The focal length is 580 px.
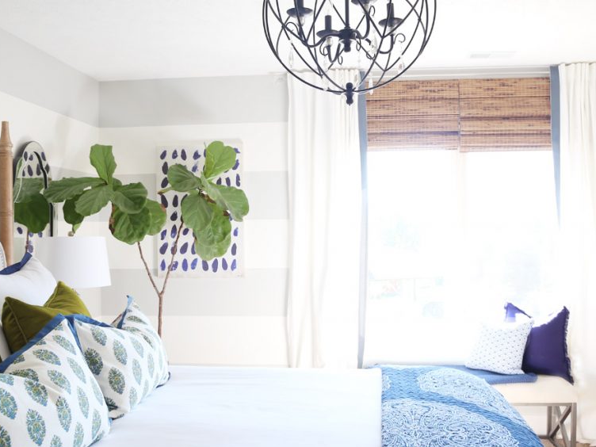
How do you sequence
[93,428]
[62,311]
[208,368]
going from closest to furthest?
[93,428] → [62,311] → [208,368]

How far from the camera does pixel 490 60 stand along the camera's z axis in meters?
3.84

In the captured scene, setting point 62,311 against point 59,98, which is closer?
point 62,311

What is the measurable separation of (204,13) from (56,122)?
1.39 metres

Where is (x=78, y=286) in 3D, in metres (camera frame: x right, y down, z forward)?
(-1.19, 0.34, 3.17)

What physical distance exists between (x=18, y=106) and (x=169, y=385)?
6.43 ft

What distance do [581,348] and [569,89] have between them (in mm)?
1734

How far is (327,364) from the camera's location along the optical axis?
4.00 m

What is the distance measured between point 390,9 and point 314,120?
249 centimetres

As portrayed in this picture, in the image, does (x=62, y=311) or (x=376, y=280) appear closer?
(x=62, y=311)

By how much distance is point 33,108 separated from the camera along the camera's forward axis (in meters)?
3.53

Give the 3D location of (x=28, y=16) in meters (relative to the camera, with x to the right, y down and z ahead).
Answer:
(-1.40, -1.08, 3.07)

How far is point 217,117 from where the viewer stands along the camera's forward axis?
13.8 feet

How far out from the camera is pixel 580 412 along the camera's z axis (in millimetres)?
3840

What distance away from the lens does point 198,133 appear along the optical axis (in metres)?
4.23

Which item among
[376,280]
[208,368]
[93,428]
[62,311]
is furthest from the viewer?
[376,280]

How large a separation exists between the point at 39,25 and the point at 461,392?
2842 millimetres

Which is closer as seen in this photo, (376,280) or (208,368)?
(208,368)

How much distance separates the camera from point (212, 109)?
13.8 feet

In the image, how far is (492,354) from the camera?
3.63m

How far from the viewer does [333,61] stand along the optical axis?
1.74 m

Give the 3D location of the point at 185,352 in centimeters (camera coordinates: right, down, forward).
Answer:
(-81, 94, 423)

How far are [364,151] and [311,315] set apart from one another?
3.94 feet
